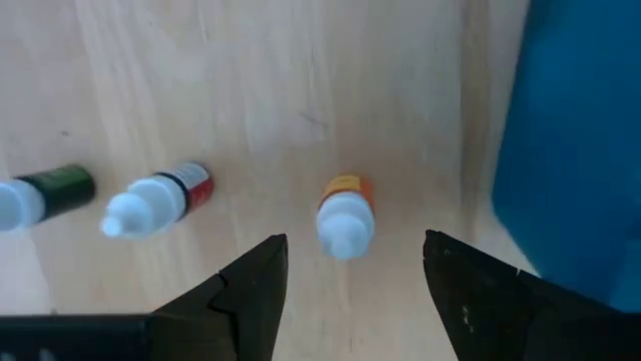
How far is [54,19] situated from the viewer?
0.393 feet

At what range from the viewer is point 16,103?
0.421 ft

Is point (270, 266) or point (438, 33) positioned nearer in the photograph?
point (270, 266)

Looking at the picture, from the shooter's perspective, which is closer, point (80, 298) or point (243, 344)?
point (243, 344)

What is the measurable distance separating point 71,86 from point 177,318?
0.418 ft

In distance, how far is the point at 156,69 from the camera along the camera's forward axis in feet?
0.400

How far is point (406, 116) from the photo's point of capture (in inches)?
4.74

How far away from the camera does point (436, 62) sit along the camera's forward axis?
115 mm

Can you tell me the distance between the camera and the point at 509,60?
11.3 centimetres

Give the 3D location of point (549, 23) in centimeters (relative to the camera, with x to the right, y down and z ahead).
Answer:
(7.2, -5.1, 10.1)

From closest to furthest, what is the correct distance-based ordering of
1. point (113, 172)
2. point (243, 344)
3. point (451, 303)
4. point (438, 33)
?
point (243, 344) < point (451, 303) < point (438, 33) < point (113, 172)

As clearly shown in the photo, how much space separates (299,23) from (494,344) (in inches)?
4.40

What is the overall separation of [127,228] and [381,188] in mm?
87

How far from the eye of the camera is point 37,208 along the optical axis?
0.362ft

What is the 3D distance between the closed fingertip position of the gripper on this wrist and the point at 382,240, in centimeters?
2.7

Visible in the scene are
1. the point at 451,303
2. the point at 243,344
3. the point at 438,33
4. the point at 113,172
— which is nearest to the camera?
the point at 243,344

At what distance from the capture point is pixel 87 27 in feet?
0.393

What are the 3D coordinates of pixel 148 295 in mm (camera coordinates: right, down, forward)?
(-79, 51, 146)

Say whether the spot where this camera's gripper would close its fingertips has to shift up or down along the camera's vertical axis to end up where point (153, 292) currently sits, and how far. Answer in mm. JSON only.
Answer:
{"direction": "down", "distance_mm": 30}

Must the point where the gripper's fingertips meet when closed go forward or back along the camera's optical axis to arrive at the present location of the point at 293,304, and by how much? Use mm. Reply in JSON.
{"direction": "forward", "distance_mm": 33}

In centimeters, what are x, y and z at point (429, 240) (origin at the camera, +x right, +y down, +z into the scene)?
(3.3, 1.8, 10.1)

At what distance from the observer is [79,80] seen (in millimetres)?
125

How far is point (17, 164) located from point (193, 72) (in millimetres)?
88

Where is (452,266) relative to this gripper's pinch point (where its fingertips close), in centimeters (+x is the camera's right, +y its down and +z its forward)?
(2.4, 0.3, -2.4)

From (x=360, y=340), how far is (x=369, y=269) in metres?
0.036
